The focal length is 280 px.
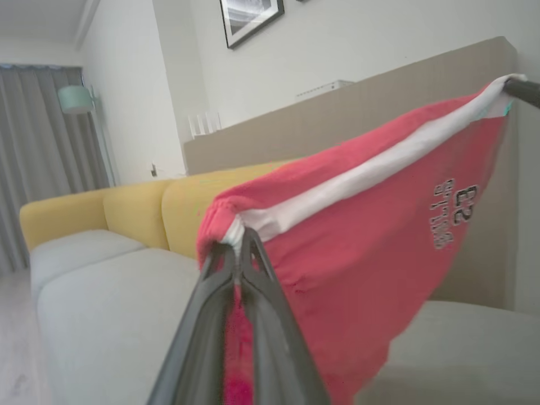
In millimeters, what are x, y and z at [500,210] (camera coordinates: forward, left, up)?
(730, -567, -20)

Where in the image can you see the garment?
(360,241)

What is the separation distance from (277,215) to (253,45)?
1.636 m

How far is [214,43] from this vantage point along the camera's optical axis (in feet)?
5.667

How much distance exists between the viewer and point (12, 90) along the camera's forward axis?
2464 millimetres

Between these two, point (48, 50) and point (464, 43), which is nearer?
point (464, 43)

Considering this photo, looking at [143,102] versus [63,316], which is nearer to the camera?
[63,316]

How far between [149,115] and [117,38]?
0.754 meters

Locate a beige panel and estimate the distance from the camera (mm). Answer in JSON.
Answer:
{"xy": [354, 123], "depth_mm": 947}

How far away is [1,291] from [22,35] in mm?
2541

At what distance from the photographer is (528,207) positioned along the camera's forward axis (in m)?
0.856

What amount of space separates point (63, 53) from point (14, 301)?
264.5 centimetres

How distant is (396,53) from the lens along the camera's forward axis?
1071 millimetres

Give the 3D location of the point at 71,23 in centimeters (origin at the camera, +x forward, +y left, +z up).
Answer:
(255.2, 199.4, 182.3)

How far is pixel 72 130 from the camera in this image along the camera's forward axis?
2.859m

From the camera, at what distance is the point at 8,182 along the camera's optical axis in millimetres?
2414

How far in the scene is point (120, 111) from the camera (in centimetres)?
234.6

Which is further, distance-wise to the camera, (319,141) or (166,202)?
(166,202)

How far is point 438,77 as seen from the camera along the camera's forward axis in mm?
777
